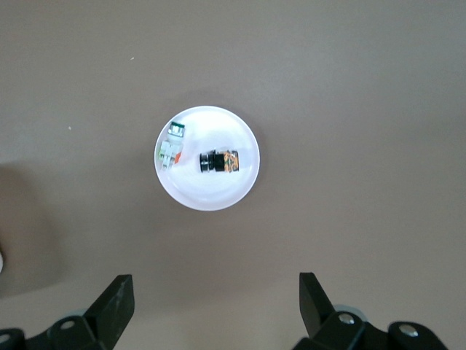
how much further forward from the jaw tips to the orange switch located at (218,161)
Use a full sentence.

For the fingertips to be even with the orange switch located at (218,161), the arm must advance 12.8 in.

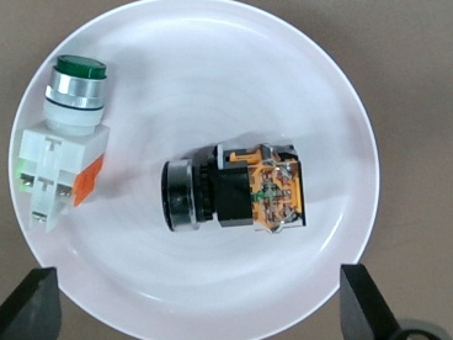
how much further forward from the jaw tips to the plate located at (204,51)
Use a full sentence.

For the fingertips to be even with the plate located at (204,51), the arm must advance 3.2 in.

